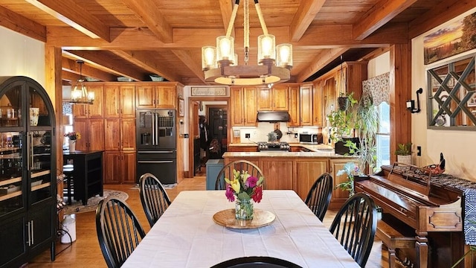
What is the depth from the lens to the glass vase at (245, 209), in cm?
197.3
